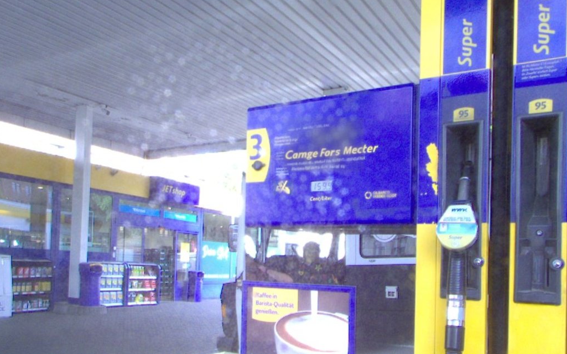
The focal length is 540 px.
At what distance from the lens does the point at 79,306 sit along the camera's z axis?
11275 millimetres

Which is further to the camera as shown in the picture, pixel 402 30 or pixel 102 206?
pixel 102 206

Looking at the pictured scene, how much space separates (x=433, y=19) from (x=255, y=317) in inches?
170

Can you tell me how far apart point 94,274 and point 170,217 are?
4.61 m

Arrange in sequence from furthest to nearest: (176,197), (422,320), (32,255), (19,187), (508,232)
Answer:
(176,197)
(19,187)
(32,255)
(422,320)
(508,232)

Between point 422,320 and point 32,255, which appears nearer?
point 422,320

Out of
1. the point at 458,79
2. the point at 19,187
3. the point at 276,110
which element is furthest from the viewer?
the point at 19,187

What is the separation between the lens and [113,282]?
13244mm

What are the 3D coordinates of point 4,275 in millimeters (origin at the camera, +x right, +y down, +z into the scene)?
(-5520, 1850, 10172)

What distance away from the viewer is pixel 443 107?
47.3 inches

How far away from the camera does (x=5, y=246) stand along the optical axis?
36.8 ft

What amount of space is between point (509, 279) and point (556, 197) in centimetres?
25

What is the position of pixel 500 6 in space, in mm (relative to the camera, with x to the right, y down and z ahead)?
(523, -390, 1432)

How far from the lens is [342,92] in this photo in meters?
1.38

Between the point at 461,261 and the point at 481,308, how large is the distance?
13.2 feet

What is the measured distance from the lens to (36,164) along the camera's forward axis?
39.2ft

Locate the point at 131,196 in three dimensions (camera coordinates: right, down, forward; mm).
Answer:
(-4192, 509, 14688)

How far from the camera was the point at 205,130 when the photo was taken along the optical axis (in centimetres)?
1468

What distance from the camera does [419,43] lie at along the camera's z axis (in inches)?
49.5

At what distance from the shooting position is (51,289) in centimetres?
1155

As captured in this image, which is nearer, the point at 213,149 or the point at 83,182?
the point at 83,182

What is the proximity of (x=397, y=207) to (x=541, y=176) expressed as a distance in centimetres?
35

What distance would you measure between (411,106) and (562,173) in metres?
0.35
